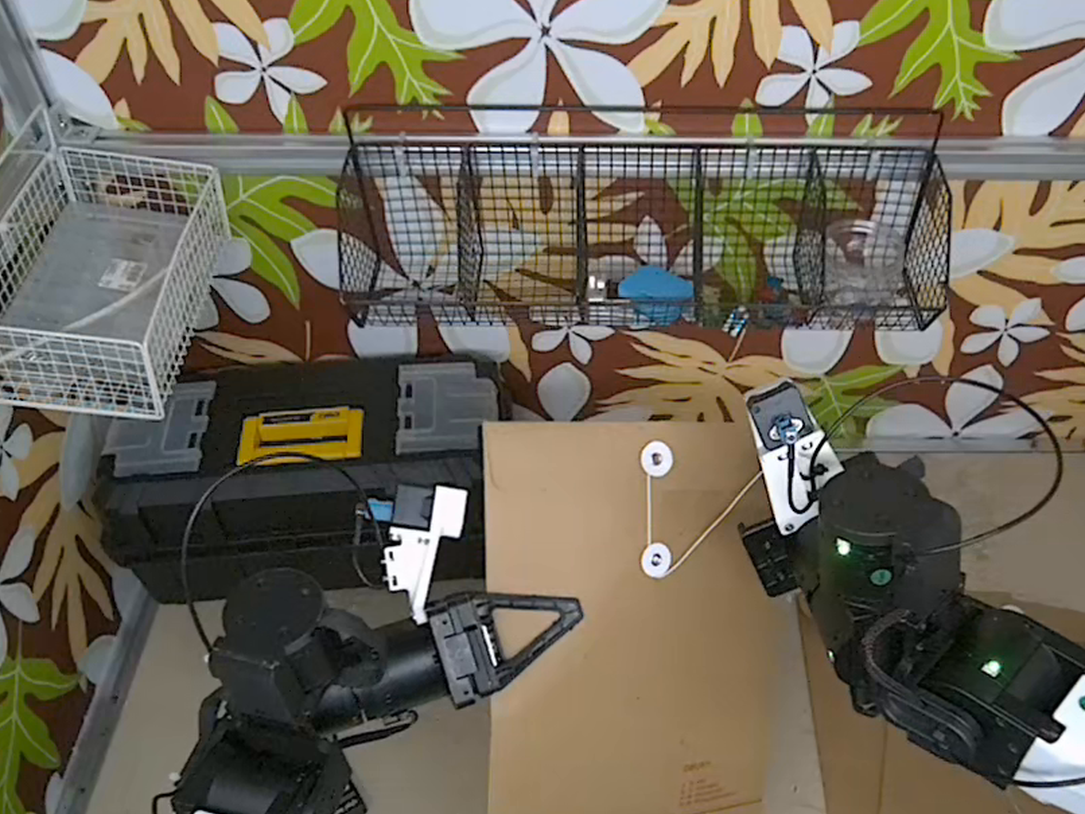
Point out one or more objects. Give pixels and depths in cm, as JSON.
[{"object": "black wire basket", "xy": [587, 219], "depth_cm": 99.1}, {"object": "white wire basket", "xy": [76, 280], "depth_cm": 86.3}, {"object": "blue object in basket", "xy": [661, 293], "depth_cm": 96.1}]
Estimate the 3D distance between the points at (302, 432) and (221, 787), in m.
0.52
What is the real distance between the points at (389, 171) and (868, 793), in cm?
74.8
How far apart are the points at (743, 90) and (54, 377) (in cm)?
64.9
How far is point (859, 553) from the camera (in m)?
0.50
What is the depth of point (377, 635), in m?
0.63
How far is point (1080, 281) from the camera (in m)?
1.08
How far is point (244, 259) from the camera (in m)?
1.07
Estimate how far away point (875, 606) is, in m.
0.52
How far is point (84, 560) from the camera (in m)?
1.03
